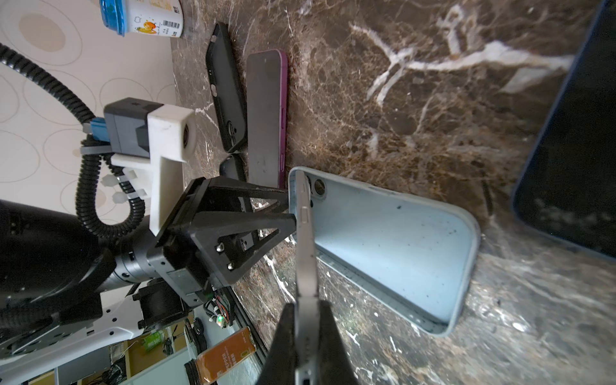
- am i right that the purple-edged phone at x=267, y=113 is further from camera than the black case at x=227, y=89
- no
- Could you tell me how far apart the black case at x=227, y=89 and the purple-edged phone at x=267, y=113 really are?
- 12.1 centimeters
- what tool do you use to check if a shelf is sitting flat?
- a spirit level
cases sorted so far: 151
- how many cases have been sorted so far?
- 151 cases
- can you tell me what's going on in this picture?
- a black robot gripper is reaching over a dark marbled table with phones, phone cases and a small tub on it.
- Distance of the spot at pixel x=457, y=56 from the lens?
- 10.4 centimeters
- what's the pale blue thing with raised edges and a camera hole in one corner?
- a phone case
